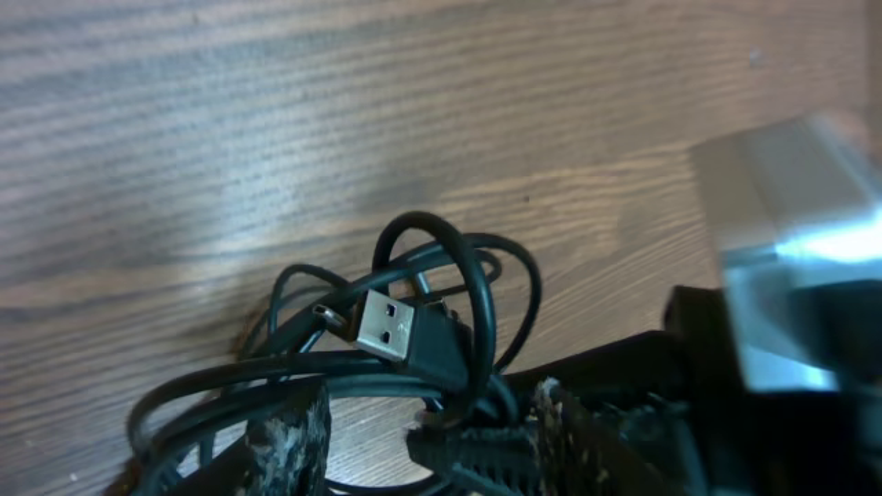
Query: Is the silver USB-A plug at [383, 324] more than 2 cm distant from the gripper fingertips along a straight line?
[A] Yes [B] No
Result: A
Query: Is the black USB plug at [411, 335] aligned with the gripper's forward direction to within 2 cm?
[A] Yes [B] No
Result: A
